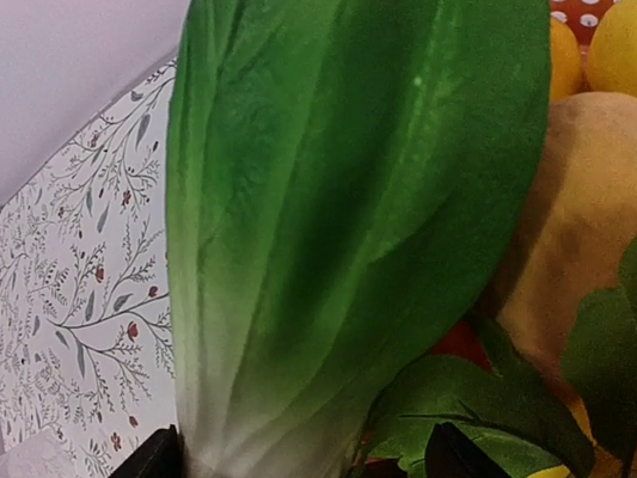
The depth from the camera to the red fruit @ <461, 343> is 10.2 cm.
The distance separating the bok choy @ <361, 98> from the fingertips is 8.2 cm.
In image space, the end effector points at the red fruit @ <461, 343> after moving up.
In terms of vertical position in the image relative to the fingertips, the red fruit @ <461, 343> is further up.
